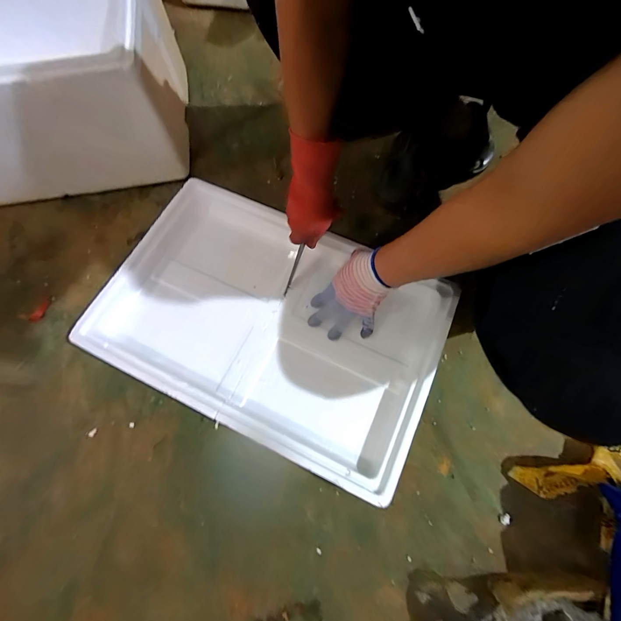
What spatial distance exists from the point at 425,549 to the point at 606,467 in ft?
0.931

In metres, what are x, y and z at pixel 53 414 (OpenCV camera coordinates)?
(-0.421, 0.171, 0.500)

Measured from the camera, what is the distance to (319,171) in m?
0.394

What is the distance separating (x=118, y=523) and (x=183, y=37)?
104.5 cm

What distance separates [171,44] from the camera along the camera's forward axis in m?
0.655

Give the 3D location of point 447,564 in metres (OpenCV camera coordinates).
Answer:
(0.190, 0.353, 0.425)

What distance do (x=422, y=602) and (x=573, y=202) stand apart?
51.1 cm

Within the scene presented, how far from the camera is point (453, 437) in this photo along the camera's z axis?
484 millimetres

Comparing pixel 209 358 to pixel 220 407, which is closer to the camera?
pixel 220 407

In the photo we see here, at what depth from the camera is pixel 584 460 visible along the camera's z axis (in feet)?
1.476

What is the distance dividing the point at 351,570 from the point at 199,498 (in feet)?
0.785

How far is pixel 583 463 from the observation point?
1.463 ft

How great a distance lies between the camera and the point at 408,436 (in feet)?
1.389

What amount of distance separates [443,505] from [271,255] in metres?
0.489

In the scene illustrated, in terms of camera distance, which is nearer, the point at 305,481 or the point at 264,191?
the point at 305,481

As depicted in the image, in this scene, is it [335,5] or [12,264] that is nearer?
[335,5]

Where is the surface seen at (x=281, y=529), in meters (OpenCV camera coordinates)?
(-0.041, 0.316, 0.442)

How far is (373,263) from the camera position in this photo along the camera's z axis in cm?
40.7

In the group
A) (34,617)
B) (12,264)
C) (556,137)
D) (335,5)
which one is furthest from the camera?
(12,264)

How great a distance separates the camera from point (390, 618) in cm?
40.7

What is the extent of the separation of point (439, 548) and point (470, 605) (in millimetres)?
71

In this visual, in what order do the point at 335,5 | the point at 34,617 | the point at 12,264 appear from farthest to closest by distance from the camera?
the point at 12,264 > the point at 34,617 > the point at 335,5

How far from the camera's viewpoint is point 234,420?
43.3 centimetres
